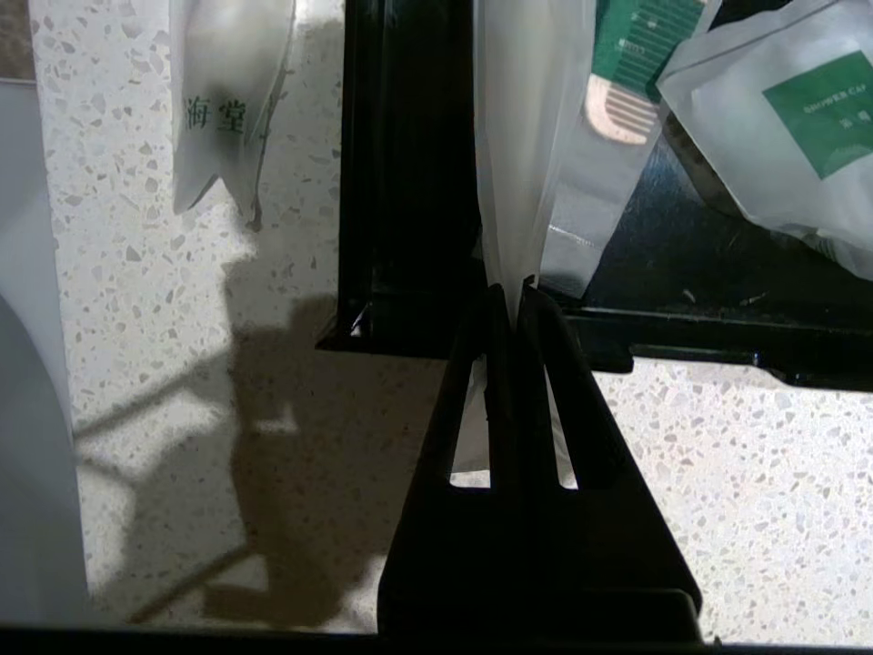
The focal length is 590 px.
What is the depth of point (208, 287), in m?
0.205
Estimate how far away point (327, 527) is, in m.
0.229
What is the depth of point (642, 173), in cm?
19.0
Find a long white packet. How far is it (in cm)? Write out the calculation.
Pixel: (231, 33)
Opposite edges: (174, 109), (272, 109)
Size in pixels = 272 − 174 = 98 px
Real size ≈ 2.9 cm
Depth = focal length × real size / size in pixels = 590 × 2.9 / 98 = 17.5 cm
